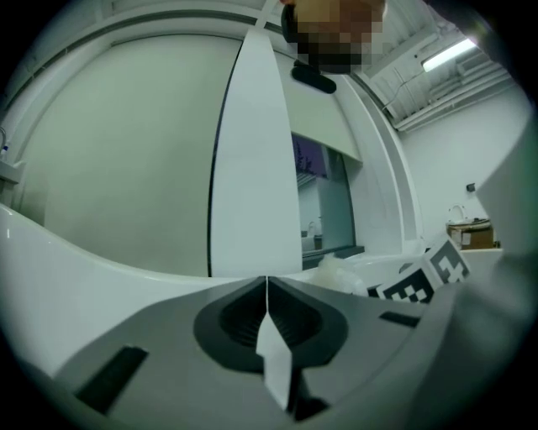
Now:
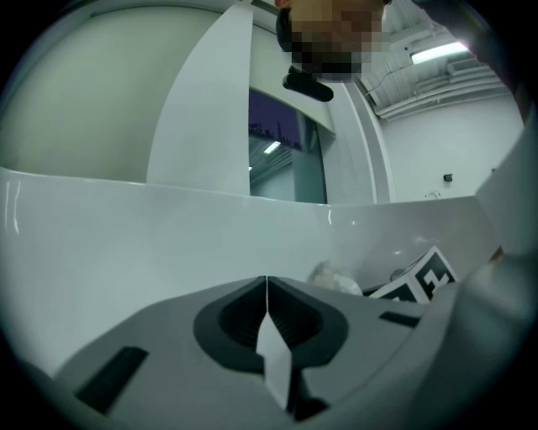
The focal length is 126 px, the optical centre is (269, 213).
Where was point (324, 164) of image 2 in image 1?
[350, 191]
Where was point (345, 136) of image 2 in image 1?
[371, 163]
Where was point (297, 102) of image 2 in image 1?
[321, 135]
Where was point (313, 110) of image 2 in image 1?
[339, 141]
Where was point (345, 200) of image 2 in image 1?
[372, 229]
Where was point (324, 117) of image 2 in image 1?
[350, 147]
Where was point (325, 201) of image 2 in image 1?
[352, 231]
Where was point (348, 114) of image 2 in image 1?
[372, 140]
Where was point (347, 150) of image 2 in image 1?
[373, 178]
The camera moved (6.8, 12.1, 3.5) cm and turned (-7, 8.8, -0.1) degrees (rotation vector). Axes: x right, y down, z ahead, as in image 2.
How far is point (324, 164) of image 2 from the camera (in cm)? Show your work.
Same point in image 1: (350, 191)
Lens distortion: too large to triangulate
Depth ≈ 98.8 cm
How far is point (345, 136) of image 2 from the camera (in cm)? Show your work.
Same point in image 1: (371, 163)
Lens distortion: too large to triangulate
Depth ≈ 81.0 cm
